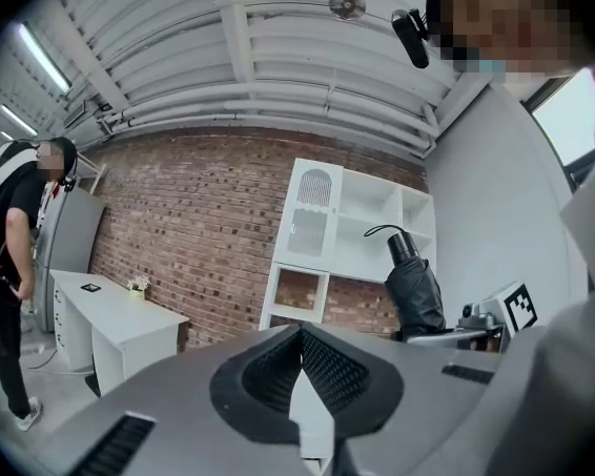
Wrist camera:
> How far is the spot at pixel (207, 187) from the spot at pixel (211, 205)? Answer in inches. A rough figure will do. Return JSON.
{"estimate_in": 7}
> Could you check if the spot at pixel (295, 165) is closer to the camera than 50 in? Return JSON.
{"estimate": true}
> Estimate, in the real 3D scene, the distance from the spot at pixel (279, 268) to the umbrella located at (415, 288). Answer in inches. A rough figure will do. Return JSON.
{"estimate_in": 29}
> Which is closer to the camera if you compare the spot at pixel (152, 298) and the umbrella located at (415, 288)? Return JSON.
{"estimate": "umbrella located at (415, 288)"}
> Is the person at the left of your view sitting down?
No, that person is standing.
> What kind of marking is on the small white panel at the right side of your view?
It has a blocky black-and-white square marker pattern.
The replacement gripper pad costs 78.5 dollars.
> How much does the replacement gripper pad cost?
It costs 78.5 dollars.
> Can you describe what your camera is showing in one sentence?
It's a wide-angle view of a room with a brick wall, white furniture, a folded black umbrella near a gripper, and people at the left and upper right edges.
